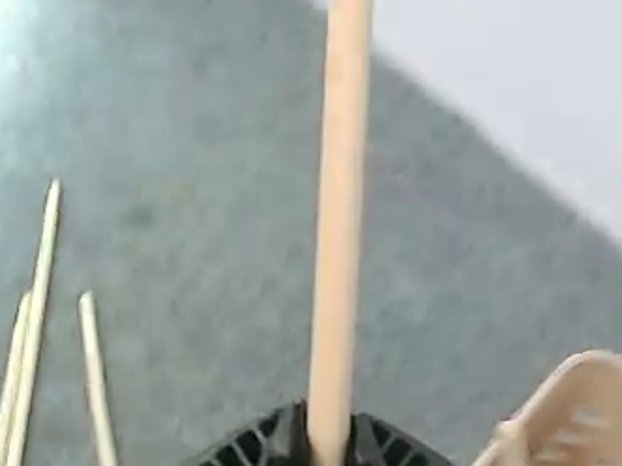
Need to know the nearer one: the spot at pixel (88, 130) or the spot at pixel (343, 330).
The spot at pixel (343, 330).

the depth at the spot at pixel (169, 287), in centimetres?
Roughly 45.3 cm.

From this vantage point, how far off is the spot at pixel (469, 236), in centimetres?
Roughly 49.3 cm.

Distance of the spot at pixel (175, 444) from the lens, in centimetres?
Roughly 39.3 cm.

how far the spot at pixel (36, 253) from the spot at pixel (469, 236)
In centimetres, please.
Roughly 23.9 cm.

Need depth of the spot at pixel (36, 253) from the camera. In centimetres, please.
Roughly 46.0 cm.

